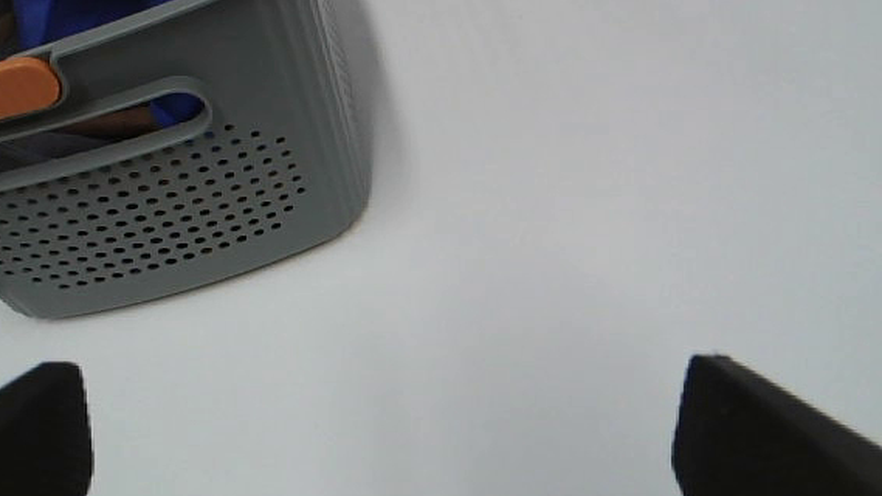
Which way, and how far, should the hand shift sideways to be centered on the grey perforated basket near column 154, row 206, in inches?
4.4in left
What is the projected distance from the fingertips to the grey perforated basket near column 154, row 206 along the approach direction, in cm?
26.4cm
